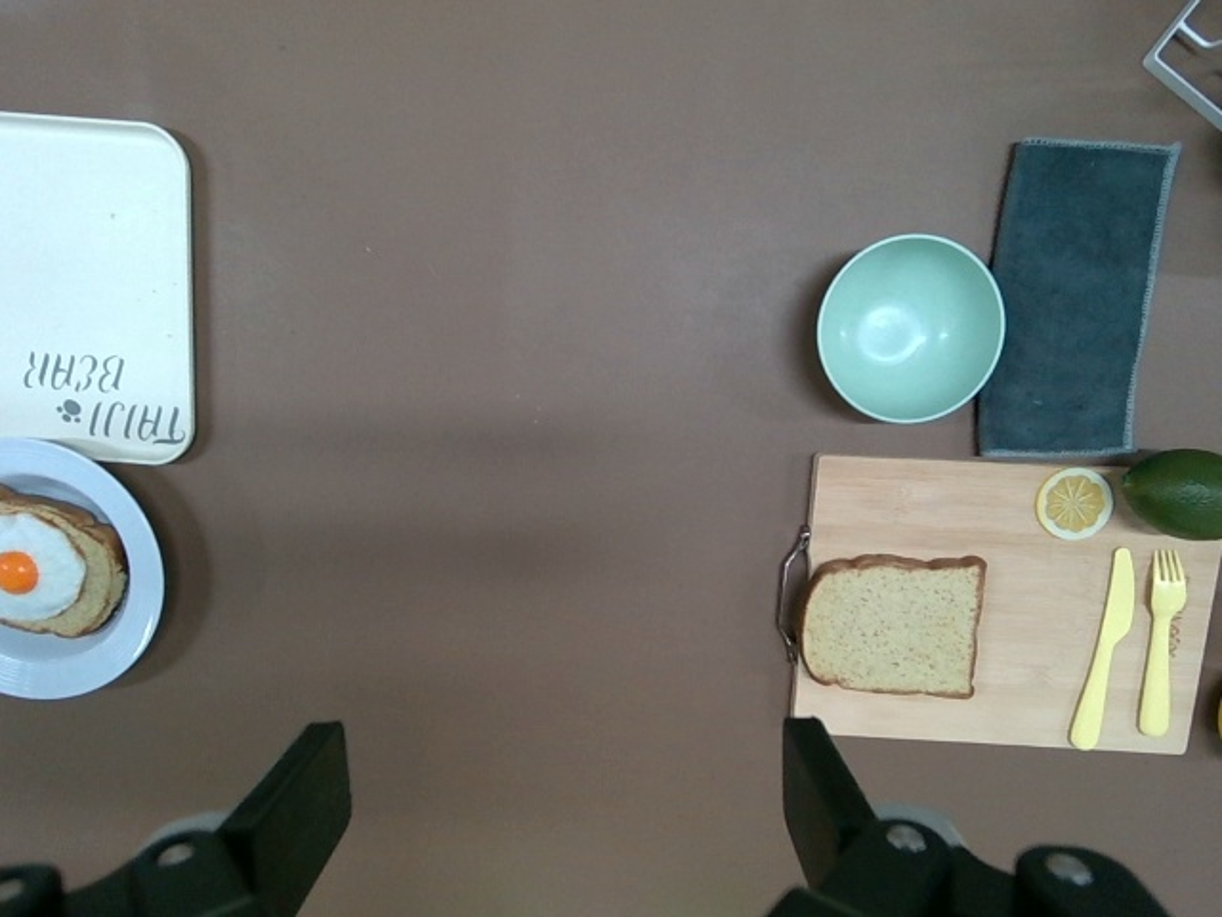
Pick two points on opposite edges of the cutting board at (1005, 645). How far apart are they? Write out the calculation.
Real span ≈ 23.5 cm
Endpoints: (999, 744), (1016, 466)
Span in pixels = √((1016 - 999)² + (744 - 466)²) = 279 px
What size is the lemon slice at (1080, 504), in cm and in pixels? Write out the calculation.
Real span ≈ 5.8 cm
Endpoints: (1037, 504), (1112, 504)
Span in pixels = 1112 - 1037 = 75 px
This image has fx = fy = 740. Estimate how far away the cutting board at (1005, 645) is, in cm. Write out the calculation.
Distance = focal length · real span / span in pixels = 740 · 23.5 / 279 = 62.3 cm
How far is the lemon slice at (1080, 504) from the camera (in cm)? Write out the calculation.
Distance = focal length · real span / span in pixels = 740 · 5.8 / 75 = 57.2 cm
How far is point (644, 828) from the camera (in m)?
0.644
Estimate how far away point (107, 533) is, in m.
0.589
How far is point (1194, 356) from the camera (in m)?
0.569
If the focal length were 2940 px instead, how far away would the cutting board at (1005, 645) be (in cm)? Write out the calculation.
Distance = focal length · real span / span in pixels = 2940 · 23.5 / 279 = 247.6 cm
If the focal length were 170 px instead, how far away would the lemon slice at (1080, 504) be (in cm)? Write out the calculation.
Distance = focal length · real span / span in pixels = 170 · 5.8 / 75 = 13.1 cm
